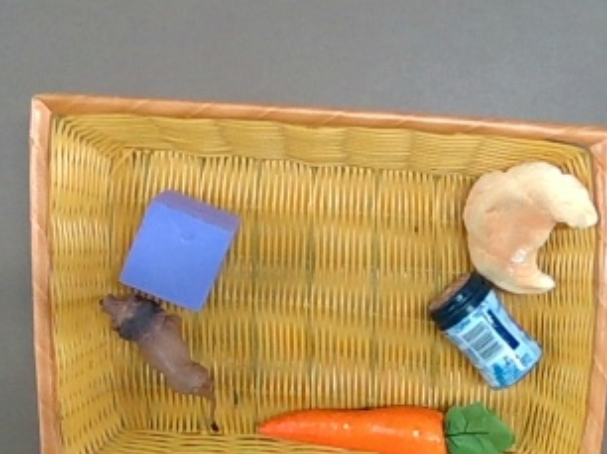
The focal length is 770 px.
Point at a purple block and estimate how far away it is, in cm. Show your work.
Pixel: (181, 242)
Opposite edges: (137, 232), (221, 267)
Apparent size = sqrt((221 - 137)^2 + (267 - 232)^2) = 91 px
True size ≈ 6.1 cm
Depth = focal length * true size / apparent size = 770 * 6.1 / 91 = 51.6 cm
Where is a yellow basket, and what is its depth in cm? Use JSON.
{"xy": [350, 201], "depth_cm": 57.8}
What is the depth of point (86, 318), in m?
0.550
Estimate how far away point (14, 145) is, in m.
0.575
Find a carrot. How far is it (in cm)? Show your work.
Pixel: (393, 431)
Opposite edges: (271, 419), (443, 436)
Apparent size = sqrt((443 - 271)^2 + (436 - 419)^2) = 173 px
True size ≈ 13.1 cm
Depth = focal length * true size / apparent size = 770 * 13.1 / 173 = 58.3 cm
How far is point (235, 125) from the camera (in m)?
0.519
